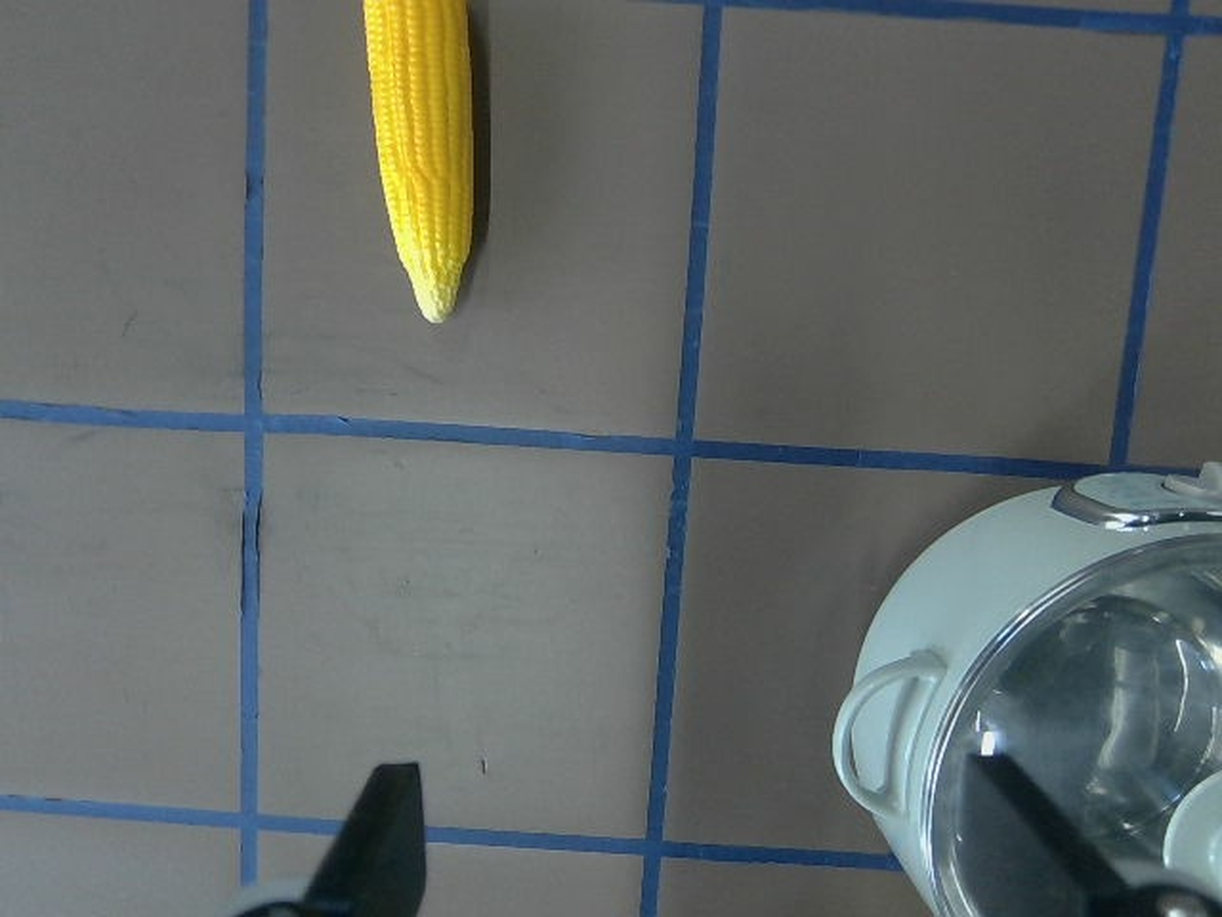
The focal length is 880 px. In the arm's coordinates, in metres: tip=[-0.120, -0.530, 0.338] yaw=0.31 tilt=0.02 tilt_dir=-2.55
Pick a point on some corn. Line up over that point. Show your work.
Corn: pixel (413, 37)
Spot straight below the gripper: (652, 496)
Offset right in the picture: about -0.113 m
Offset up in the picture: about 0.233 m
Picture right, in the arm's axes = (cos(yaw), sin(yaw)) = (cos(0.31), sin(0.31)) = (0.952, 0.305)
Picture up, in the arm's axes = (-sin(yaw), cos(yaw)) = (-0.305, 0.952)
Move = offset right * picture right + offset up * picture up = -0.113 * (0.952, 0.305) + 0.233 * (-0.305, 0.952) = (-0.179, 0.187) m
Target = tip + move = (-0.120, -0.530) + (-0.179, 0.187) = (-0.299, -0.343) m
Distance to move = sqrt((-0.179)^2 + 0.187^2) = 0.259 m
Lined up already (within 0.02 m)? 0.259 >= 0.02, so no
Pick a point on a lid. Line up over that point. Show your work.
Lid: pixel (1096, 692)
Spot straight below the gripper: (652, 496)
Offset right in the picture: about 0.232 m
Offset up in the picture: about -0.102 m
Picture right, in the arm's axes = (cos(yaw), sin(yaw)) = (cos(0.31), sin(0.31)) = (0.952, 0.305)
Picture up, in the arm's axes = (-sin(yaw), cos(yaw)) = (-0.305, 0.952)
Move = offset right * picture right + offset up * picture up = 0.232 * (0.952, 0.305) + (-0.102) * (-0.305, 0.952) = (0.252, -0.026) m
Target = tip + move = (-0.120, -0.530) + (0.252, -0.026) = (0.132, -0.556) m
Distance to move = sqrt(0.252^2 + (-0.026)^2) = 0.253 m
Lined up already (within 0.02 m)? 0.253 >= 0.02, so no
